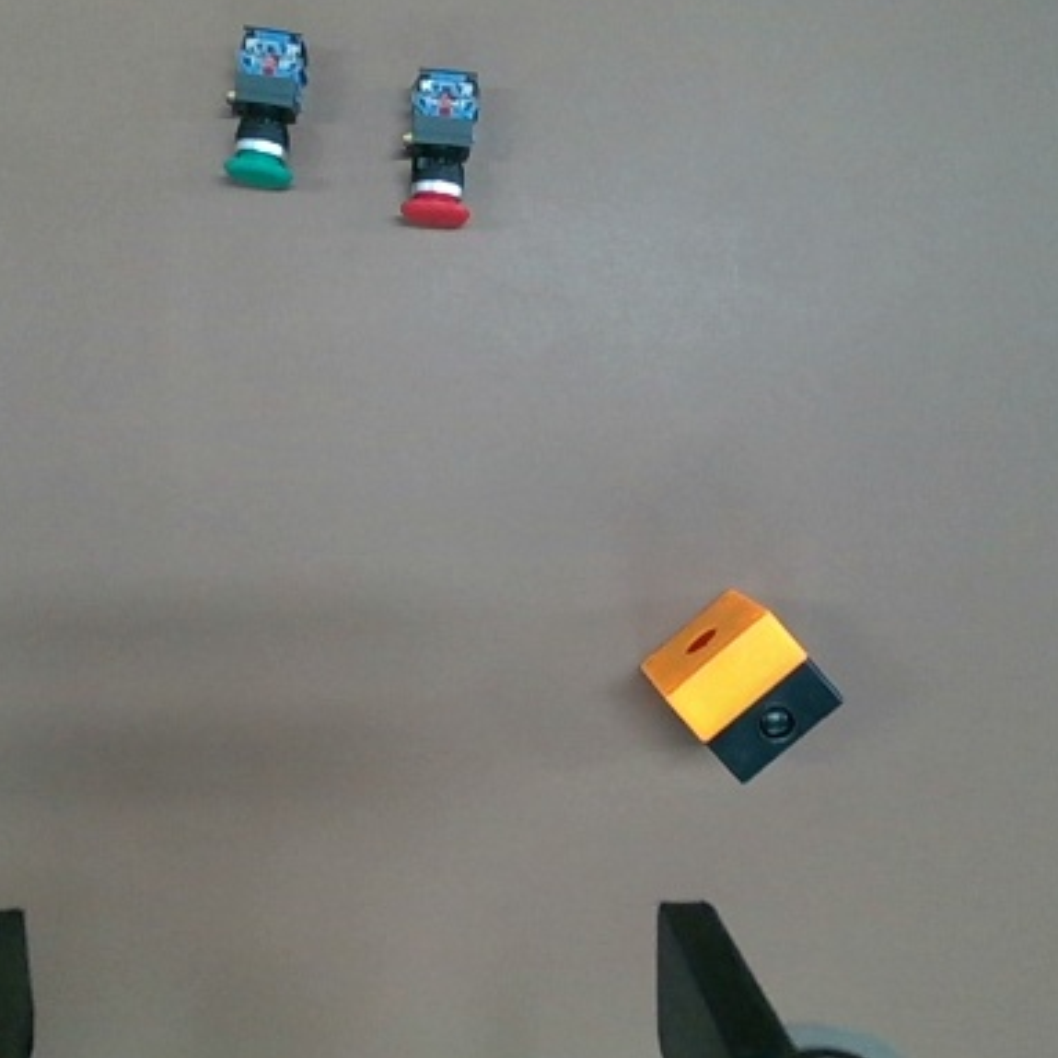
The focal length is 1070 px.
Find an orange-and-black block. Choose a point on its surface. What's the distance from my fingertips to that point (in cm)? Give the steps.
Where the fingertips would meet: pixel (345, 923), depth ≈ 16.4 cm
Orange-and-black block: pixel (744, 683), depth ≈ 56.8 cm
Ahead = object depth - fingertip depth = 56.8 - 16.4 = 40.4 cm
Right of the fingertips ≈ 18.6 cm
Down from the fingertips ≈ 1.9 cm
Straight-line distance = √(ahead² + right² + down²) = √(40.4² + 18.6² + 1.9²) = 44.5 cm
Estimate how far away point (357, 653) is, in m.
0.65
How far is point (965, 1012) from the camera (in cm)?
67.0
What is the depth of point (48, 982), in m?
0.68
